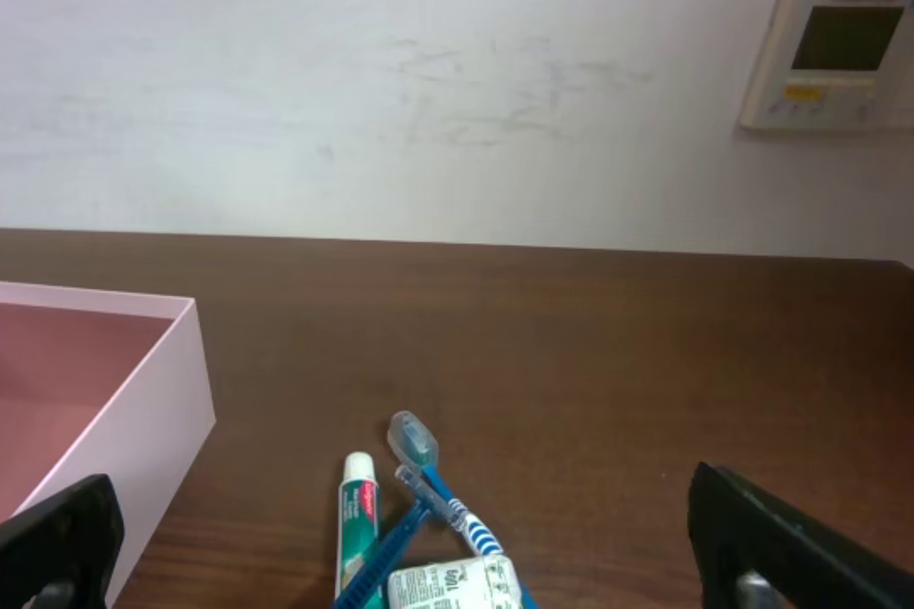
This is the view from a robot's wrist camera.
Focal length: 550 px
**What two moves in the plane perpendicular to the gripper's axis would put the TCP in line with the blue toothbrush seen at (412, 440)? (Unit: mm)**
16 to the right, then 135 down

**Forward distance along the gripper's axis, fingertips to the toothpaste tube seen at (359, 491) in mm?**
144

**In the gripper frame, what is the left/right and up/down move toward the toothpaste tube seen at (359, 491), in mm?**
13 to the left, then 134 down

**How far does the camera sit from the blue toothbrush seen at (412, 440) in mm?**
321

